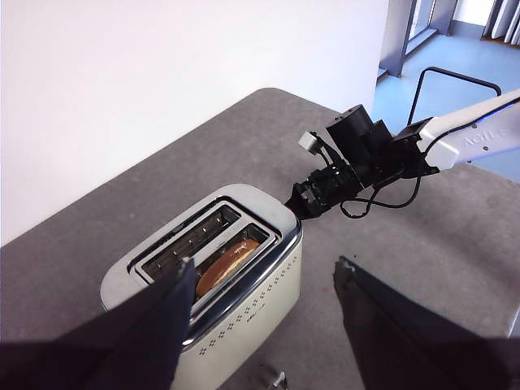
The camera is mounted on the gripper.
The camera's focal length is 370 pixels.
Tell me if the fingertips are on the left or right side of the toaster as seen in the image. right
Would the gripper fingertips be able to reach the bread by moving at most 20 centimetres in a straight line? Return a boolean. false
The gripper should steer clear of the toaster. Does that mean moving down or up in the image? up
